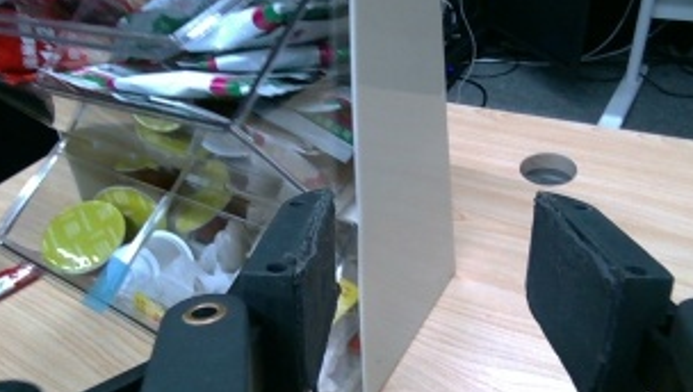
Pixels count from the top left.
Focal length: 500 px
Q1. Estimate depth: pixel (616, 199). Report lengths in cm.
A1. roughly 38.7 cm

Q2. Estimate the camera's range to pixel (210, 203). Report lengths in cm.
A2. roughly 34.5 cm

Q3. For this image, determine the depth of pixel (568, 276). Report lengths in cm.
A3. roughly 8.2 cm

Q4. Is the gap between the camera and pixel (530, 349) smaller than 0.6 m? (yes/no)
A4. yes

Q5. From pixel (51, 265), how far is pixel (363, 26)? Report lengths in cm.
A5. roughly 26.0 cm

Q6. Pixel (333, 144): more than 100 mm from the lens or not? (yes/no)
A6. yes

